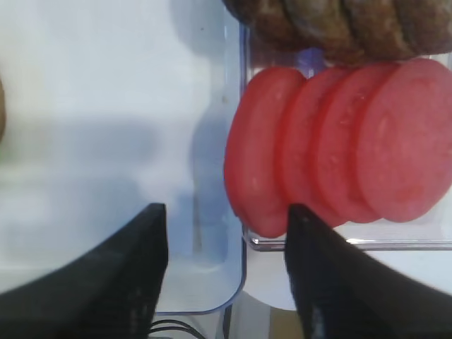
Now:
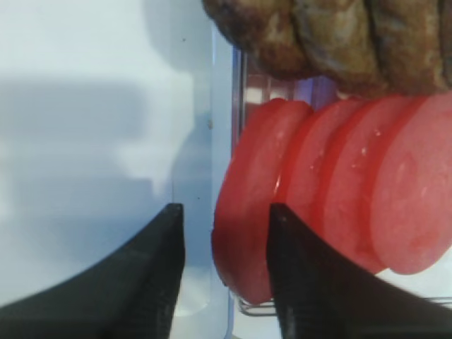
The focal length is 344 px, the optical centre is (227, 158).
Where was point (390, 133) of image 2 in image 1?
[371, 94]
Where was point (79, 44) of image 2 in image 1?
[119, 37]
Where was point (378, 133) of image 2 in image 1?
[362, 97]
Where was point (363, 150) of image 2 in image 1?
[348, 110]
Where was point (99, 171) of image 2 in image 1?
[133, 143]
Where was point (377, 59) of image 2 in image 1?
[349, 28]
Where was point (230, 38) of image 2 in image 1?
[233, 11]
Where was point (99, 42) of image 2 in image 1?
[135, 34]
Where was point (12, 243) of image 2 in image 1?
[61, 206]
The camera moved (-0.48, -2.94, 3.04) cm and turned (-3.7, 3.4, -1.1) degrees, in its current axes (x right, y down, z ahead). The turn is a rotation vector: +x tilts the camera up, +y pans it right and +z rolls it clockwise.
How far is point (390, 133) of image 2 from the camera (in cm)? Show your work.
Same point in image 1: (371, 94)
Lens distortion: small
With the camera's turn undone = (371, 94) rotated by (3.7, -3.4, 1.1) degrees = (351, 75)
Shift in y = 75 - 133 = -58 px
Pixels from centre = 75 - 158 = -83 px
Depth = (focal length * move down - pixels from centre * move ahead) / shift = (344 * (-2.94) - (-83) * 3.04) / (-58) = (-1011.36 - (-252.32)) / (-58) = -759.04 / (-58) = 13.1 cm
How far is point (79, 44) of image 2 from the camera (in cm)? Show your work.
Same point in image 1: (119, 37)
Lens distortion: small
With the camera's turn undone = (119, 37) rotated by (3.7, -3.4, 1.1) degrees = (96, 6)
Shift in y = 6 - 44 = -38 px
Pixels from centre = 6 - 158 = -152 px
Depth = (focal length * move down - pixels from centre * move ahead) / shift = (344 * (-2.94) - (-152) * 3.04) / (-38) = (-1011.36 - (-462.08)) / (-38) = -549.28 / (-38) = 14.5 cm
